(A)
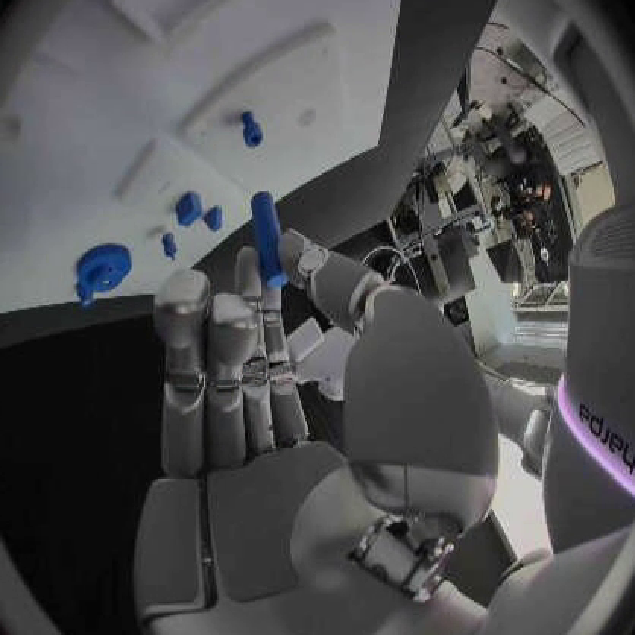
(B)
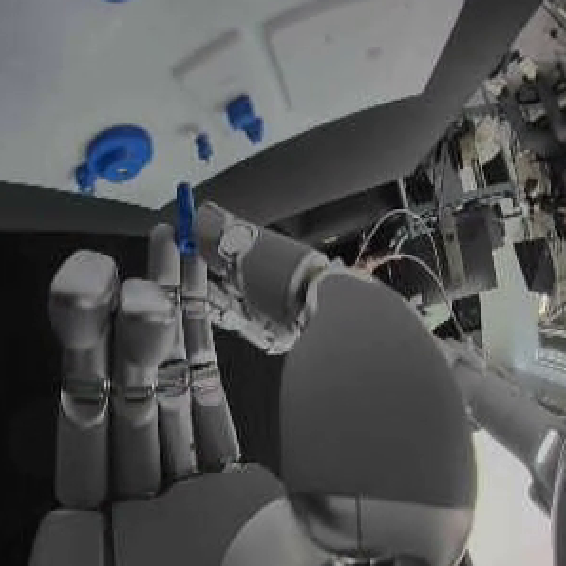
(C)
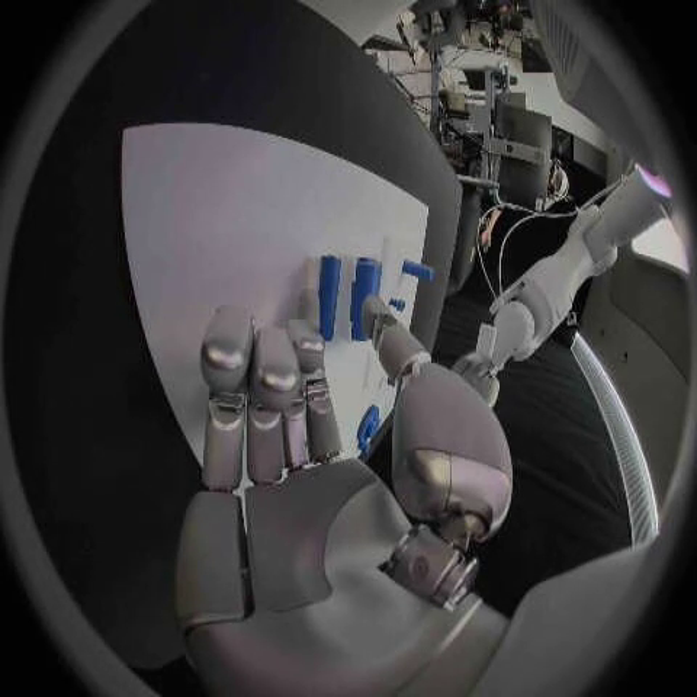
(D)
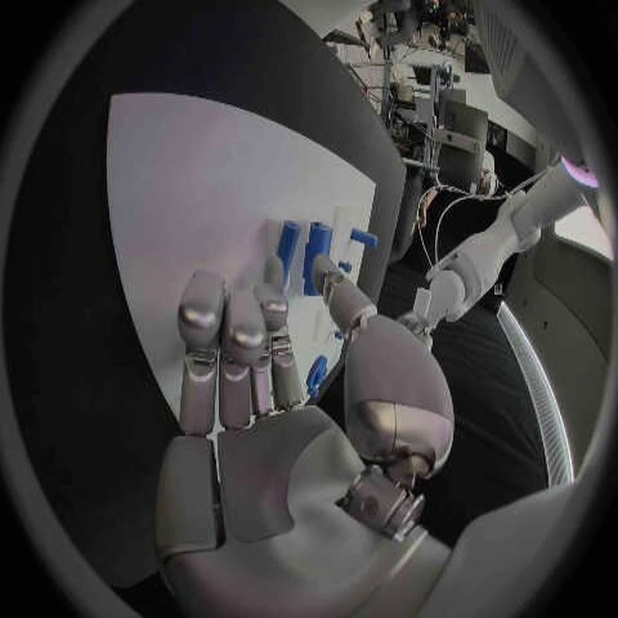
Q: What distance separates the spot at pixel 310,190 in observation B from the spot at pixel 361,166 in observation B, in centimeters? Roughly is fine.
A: around 13 cm
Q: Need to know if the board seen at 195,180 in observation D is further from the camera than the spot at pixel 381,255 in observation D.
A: no
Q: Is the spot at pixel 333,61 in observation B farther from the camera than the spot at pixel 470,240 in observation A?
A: no
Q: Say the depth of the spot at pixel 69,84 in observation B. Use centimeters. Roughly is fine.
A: around 11 cm
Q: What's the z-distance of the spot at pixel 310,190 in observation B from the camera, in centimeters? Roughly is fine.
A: around 59 cm
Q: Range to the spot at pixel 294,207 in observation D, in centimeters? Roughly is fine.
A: around 16 cm
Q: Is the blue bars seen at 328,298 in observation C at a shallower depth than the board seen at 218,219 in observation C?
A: no
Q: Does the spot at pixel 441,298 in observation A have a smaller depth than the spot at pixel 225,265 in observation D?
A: no
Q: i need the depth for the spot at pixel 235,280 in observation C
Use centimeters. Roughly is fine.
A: around 10 cm
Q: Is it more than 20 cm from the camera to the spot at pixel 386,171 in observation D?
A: yes
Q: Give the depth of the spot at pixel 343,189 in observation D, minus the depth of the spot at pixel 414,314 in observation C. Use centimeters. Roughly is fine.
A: -19 cm
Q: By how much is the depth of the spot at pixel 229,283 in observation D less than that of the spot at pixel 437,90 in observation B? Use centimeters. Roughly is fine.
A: 14 cm
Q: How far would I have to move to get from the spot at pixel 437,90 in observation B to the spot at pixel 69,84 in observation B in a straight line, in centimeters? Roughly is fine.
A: around 39 cm
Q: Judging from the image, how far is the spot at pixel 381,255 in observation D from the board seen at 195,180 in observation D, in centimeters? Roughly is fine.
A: around 58 cm
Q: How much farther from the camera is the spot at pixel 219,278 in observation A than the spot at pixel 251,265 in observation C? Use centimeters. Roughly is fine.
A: 32 cm
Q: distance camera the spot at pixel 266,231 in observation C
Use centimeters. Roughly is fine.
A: around 11 cm
